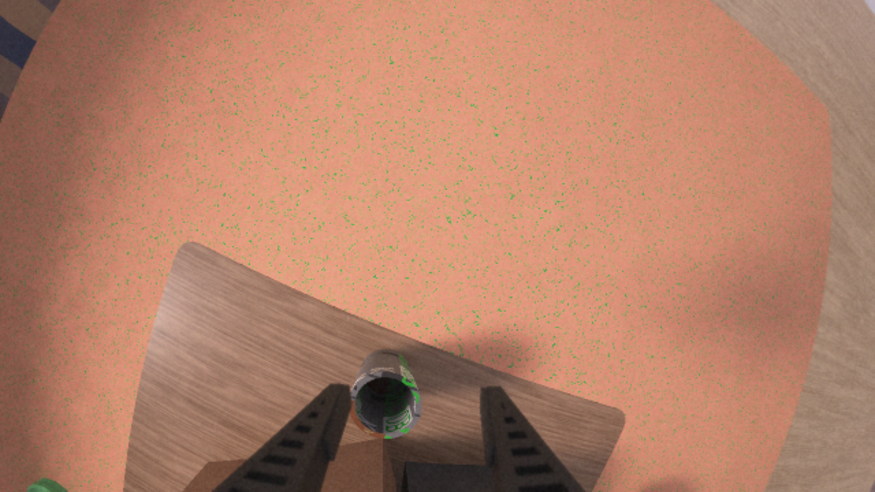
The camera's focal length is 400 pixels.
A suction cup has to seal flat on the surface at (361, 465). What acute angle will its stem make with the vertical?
90 degrees
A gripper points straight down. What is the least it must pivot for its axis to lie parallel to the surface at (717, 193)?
90 degrees
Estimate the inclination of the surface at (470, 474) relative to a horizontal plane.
90 degrees
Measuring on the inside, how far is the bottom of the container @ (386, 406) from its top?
63 mm
